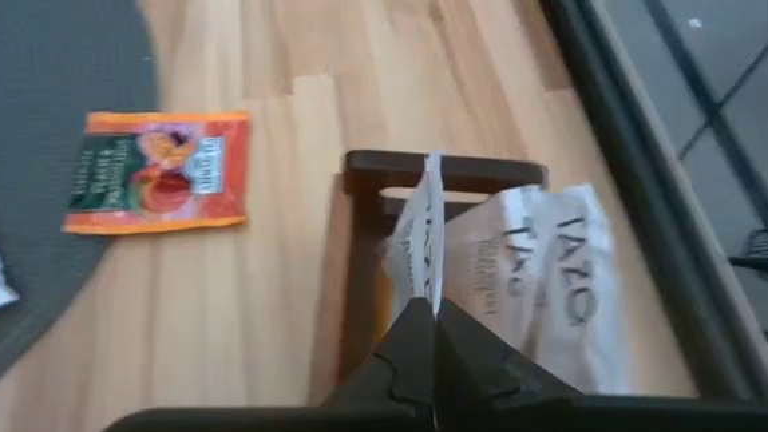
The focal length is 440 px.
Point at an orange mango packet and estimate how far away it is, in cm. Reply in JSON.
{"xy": [161, 167], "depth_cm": 20.4}
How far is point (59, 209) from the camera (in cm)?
19.6
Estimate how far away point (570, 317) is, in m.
0.12
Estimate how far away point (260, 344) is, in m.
0.18
